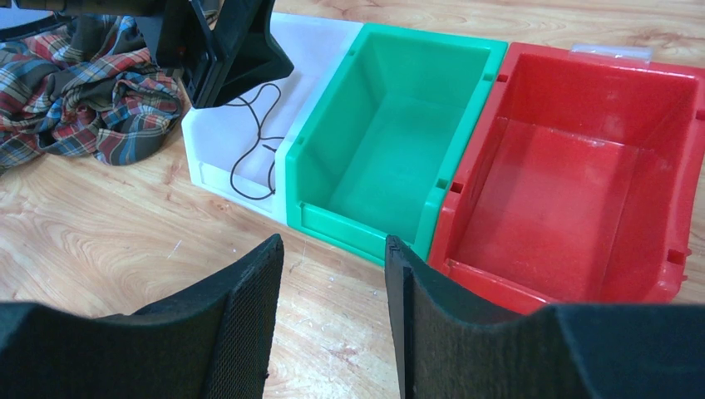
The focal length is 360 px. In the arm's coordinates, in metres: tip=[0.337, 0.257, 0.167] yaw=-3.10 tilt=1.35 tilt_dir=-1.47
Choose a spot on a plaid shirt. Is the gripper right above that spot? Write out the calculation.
Plaid shirt: at (91, 101)
Where the gripper would land: (394, 308)
Error right in the picture ≈ -0.351 m
Error up in the picture ≈ 0.251 m
Picture right, in the arm's axes = (cos(yaw), sin(yaw)) = (cos(-3.10), sin(-3.10)) = (-0.999, -0.042)
Picture up, in the arm's axes = (-sin(yaw), cos(yaw)) = (0.042, -0.999)
Move = error right · picture right + error up · picture up = -0.351 · (-0.999, -0.042) + 0.251 · (0.042, -0.999) = (0.361, -0.236) m
Goal = tip + move = (0.337, 0.257) + (0.361, -0.236) = (0.698, 0.021) m
Distance to move = √(0.361² + (-0.236)²) = 0.431 m
Lined up (within 0.02 m)? 0.431 ≥ 0.02, so no
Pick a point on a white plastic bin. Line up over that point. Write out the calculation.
White plastic bin: at (314, 39)
Where the gripper would land: (394, 308)
Error right in the picture ≈ -0.052 m
Error up in the picture ≈ 0.240 m
Picture right, in the arm's axes = (cos(yaw), sin(yaw)) = (cos(-3.10), sin(-3.10)) = (-0.999, -0.042)
Picture up, in the arm's axes = (-sin(yaw), cos(yaw)) = (0.042, -0.999)
Move = error right · picture right + error up · picture up = -0.052 · (-0.999, -0.042) + 0.240 · (0.042, -0.999) = (0.062, -0.238) m
Goal = tip + move = (0.337, 0.257) + (0.062, -0.238) = (0.399, 0.019) m
Distance to move = √(0.062² + (-0.238)²) = 0.246 m
Lined up already (within 0.02 m)? 0.246 ≥ 0.02, so no
